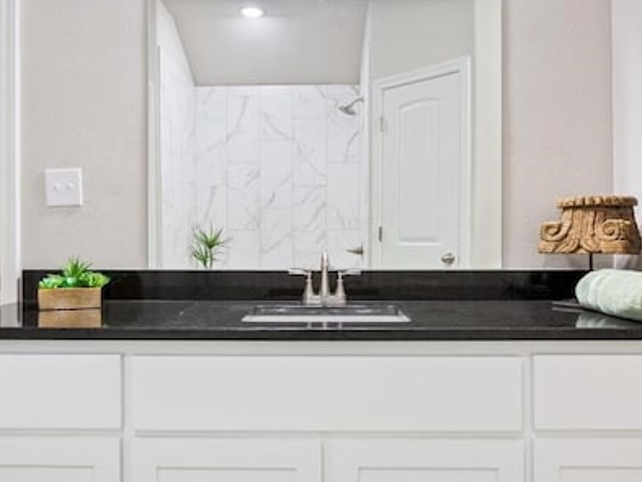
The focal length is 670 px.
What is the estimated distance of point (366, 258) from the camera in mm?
2015

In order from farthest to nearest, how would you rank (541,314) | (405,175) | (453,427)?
(405,175) → (541,314) → (453,427)

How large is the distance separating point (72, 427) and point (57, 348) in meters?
0.17

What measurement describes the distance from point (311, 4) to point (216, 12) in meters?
0.28

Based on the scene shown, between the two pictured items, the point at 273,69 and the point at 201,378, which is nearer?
the point at 201,378

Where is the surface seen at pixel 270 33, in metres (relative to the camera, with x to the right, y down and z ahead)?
(-0.15, -0.62, 2.01)

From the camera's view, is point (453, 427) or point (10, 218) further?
point (10, 218)

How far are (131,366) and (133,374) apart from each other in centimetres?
2

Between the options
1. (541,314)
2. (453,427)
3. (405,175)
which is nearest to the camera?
(453,427)

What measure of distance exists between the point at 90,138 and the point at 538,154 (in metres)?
1.34

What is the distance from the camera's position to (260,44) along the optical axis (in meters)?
2.01

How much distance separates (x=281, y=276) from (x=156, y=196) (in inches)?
17.6

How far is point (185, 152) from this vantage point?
201cm

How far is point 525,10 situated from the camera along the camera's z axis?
2.00 m

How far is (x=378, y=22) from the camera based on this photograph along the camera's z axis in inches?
79.3

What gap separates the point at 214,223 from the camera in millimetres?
2015

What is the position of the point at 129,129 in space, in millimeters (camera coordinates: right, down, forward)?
(-573, -333, 2028)

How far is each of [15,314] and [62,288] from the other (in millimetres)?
133

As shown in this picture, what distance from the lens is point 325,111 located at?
6.56ft

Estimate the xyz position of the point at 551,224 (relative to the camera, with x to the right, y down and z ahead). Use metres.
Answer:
(0.65, -0.05, 1.91)

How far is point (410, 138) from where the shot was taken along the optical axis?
6.55ft

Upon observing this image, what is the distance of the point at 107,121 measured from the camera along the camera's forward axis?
202cm

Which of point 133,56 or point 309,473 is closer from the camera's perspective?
point 309,473
